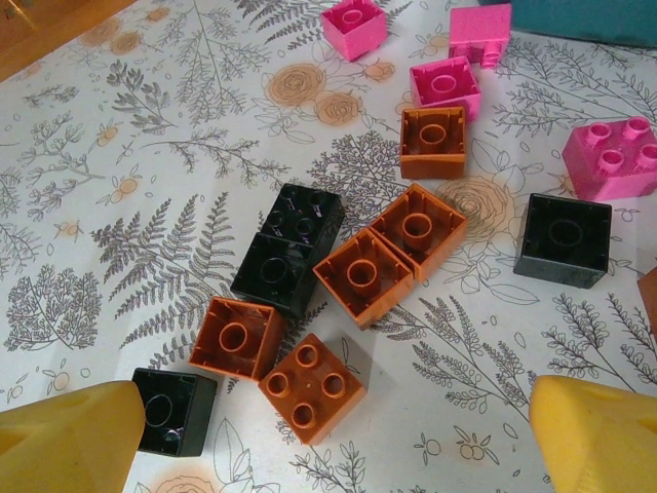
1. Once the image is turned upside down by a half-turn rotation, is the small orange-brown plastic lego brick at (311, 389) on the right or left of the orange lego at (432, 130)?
right
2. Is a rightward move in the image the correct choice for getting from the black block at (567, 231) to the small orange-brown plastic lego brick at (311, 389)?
no
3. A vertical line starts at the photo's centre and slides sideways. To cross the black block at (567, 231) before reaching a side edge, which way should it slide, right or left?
right
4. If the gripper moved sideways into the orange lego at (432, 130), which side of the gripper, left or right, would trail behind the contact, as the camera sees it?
left
